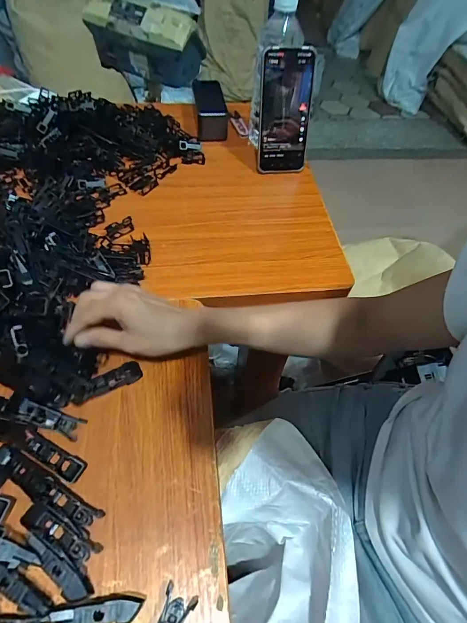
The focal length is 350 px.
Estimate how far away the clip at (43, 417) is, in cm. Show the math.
Opposite edges: (8, 403), (77, 429)
True span: about 6.8 cm
Span in the image = sqrt((77 - 8)^2 + (429 - 403)^2) = 74 px
Distance = focal length * true span / span in the image = 350 * 6.8 / 74 = 32.2 cm
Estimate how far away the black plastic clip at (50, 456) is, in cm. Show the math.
Opposite edges: (23, 438), (81, 475)
True span: about 6.2 cm
Span in the image = sqrt((81 - 23)^2 + (475 - 438)^2) = 69 px
Distance = focal length * true span / span in the image = 350 * 6.2 / 69 = 31.4 cm
